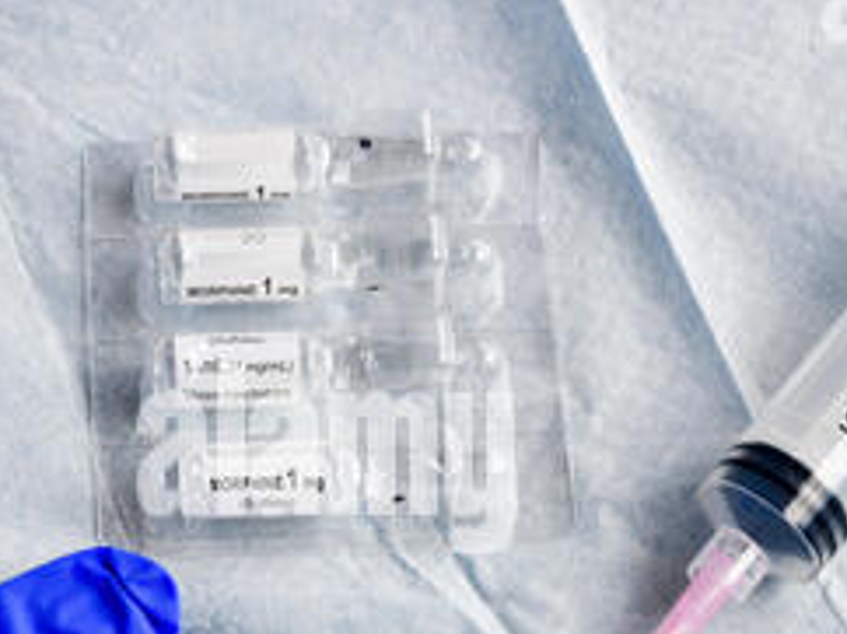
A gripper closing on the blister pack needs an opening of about 6.5 cm.
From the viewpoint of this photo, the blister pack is 41.5 cm away.
